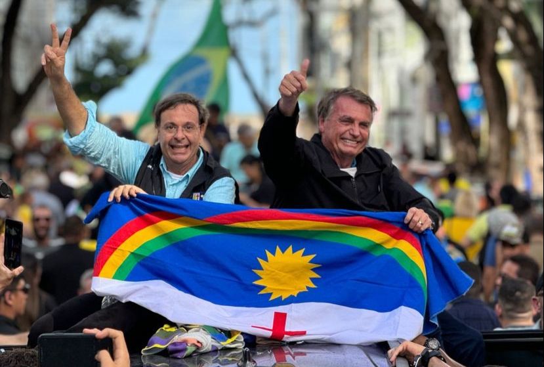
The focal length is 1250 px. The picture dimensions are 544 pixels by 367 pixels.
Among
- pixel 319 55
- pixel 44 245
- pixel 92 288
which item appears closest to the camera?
pixel 92 288

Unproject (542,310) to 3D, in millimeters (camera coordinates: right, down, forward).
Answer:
(1536, 723, 7078)

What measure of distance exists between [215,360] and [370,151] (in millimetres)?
2078

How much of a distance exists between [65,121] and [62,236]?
6.88 metres

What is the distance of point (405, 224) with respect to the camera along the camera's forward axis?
630cm

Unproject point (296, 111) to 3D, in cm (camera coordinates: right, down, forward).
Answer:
(13, -37, 641)

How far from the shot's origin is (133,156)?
22.0 ft

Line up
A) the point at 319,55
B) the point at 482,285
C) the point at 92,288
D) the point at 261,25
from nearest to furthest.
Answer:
the point at 92,288 < the point at 482,285 < the point at 261,25 < the point at 319,55

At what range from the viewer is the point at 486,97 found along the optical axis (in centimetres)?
2197

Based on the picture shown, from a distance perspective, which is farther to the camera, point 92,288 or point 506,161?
point 506,161

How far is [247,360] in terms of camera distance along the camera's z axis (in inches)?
198

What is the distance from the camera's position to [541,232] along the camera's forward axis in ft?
39.0

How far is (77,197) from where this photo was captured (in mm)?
18969

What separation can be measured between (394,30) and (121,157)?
6106cm

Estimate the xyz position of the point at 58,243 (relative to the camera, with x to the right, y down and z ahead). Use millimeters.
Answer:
(-2508, 708, 14609)

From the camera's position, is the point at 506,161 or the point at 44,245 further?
the point at 506,161

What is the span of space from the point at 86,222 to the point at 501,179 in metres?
17.2

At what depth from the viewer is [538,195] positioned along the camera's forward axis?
1870 centimetres

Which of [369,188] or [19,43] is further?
[19,43]

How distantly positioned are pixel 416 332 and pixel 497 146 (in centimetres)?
1687

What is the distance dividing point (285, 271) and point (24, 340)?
219cm

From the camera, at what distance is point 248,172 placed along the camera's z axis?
14.7 meters

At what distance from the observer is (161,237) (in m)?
6.18
